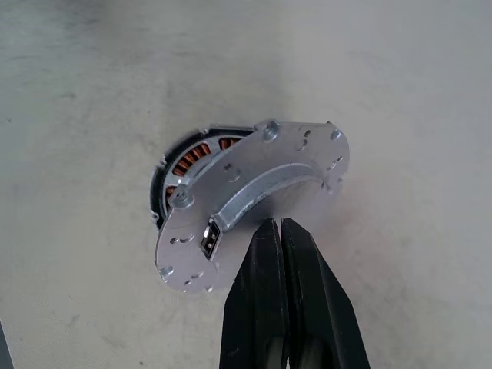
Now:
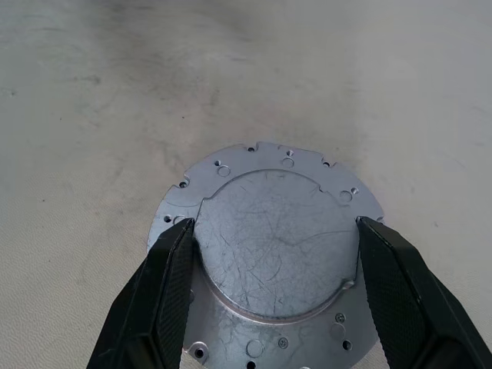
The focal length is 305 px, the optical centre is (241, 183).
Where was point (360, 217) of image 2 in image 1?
on the gripper
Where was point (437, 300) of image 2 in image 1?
on the gripper
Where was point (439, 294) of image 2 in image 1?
on the gripper
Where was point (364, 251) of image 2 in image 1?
on the gripper
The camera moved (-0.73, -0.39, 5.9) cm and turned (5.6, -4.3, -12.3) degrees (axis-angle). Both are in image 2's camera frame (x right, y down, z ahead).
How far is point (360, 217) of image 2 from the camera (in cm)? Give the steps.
Same point in image 1: it moves with the camera, so can't triangulate
Depth ≈ 10.4 cm
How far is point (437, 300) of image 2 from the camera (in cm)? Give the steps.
Same point in image 1: it moves with the camera, so can't triangulate
Depth ≈ 6.6 cm
